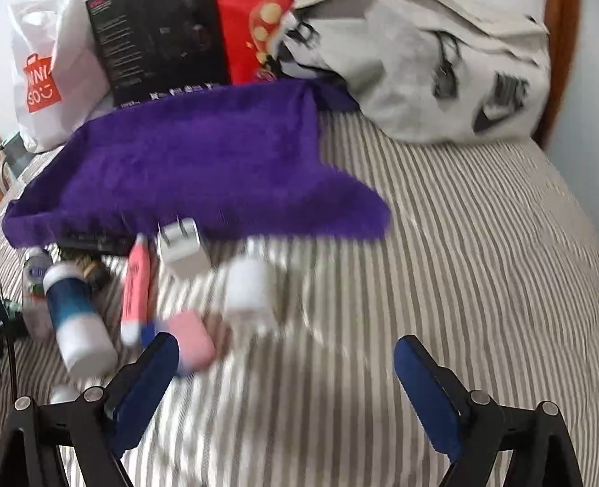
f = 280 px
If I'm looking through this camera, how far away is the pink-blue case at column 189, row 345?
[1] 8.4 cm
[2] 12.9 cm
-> 2
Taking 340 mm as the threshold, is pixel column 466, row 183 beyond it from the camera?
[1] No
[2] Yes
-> 1
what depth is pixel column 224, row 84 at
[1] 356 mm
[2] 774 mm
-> 1
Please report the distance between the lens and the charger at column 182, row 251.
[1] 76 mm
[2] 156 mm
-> 2
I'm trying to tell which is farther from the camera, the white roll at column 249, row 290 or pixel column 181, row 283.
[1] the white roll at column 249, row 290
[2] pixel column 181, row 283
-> 2
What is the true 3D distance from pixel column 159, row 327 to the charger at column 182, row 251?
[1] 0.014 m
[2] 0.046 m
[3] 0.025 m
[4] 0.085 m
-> 2
